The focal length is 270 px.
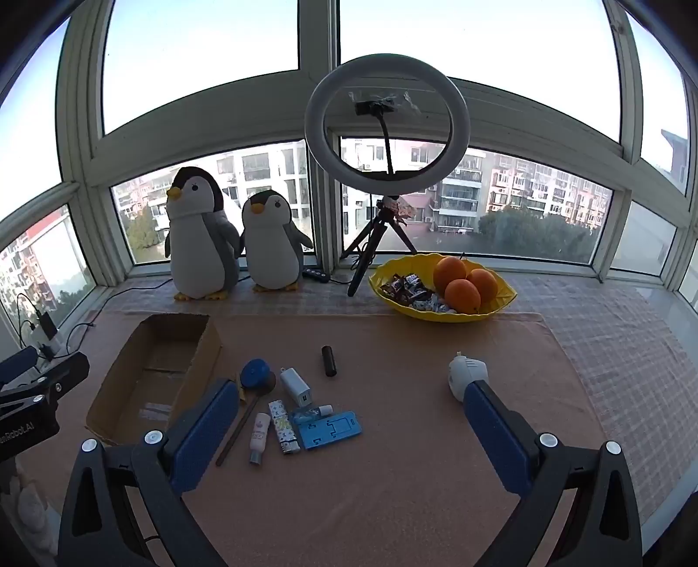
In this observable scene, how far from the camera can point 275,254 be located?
53.0 cm

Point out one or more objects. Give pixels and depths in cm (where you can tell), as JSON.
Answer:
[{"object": "yellow fruit bowl", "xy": [441, 305], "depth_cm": 49.0}, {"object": "counter", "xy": [392, 479], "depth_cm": 26.7}, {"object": "ring light", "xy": [388, 127]}]

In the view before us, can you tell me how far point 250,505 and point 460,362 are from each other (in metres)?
0.333

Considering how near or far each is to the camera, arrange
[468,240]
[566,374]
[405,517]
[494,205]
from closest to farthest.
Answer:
1. [405,517]
2. [566,374]
3. [494,205]
4. [468,240]

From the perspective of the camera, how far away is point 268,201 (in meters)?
0.480

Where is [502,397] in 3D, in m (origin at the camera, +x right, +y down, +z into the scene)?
(0.232, 0.144, 0.347)

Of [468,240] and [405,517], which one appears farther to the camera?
[468,240]

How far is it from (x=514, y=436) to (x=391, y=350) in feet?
1.230

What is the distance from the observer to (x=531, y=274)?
2.093 ft

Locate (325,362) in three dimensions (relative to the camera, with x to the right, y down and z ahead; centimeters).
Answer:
(-3.9, 9.0, 40.7)

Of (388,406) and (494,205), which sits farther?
(494,205)

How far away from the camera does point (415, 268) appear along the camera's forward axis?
1.916ft

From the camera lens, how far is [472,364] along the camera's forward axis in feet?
1.114

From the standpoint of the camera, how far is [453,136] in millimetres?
336

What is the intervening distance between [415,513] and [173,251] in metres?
0.653

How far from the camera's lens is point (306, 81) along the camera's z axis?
14.48 inches

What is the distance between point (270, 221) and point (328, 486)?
0.459 metres

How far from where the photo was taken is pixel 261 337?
0.464 metres
